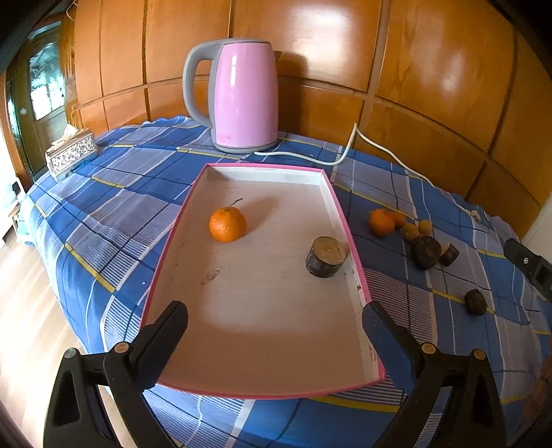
So how far away from us is the surface at (446, 287) in this picture? No need to be exact.
=> 22cm
What distance is the pink-rimmed tray located at (179, 224) from the camera at? No need to be exact.
=> 22cm
The surface at (220, 140) is how far from the camera? No need to be exact.
=> 38cm
please estimate depth for the surface at (118, 305)
No need to be exact.
=> 16cm
depth from camera for the surface at (312, 179)
No need to be exact.
=> 32cm
How far is the surface at (220, 119) from me, looking through this camera? No need to be exact.
=> 35cm
Tell me the distance from the viewpoint to the surface at (314, 138). No need to be exact.
=> 51cm
